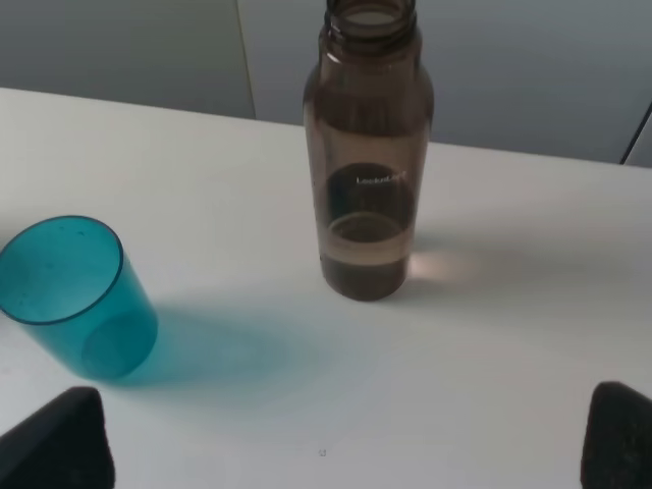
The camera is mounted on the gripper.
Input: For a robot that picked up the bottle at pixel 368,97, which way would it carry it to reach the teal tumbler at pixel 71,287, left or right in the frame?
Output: left
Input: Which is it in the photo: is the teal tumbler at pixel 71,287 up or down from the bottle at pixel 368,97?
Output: down
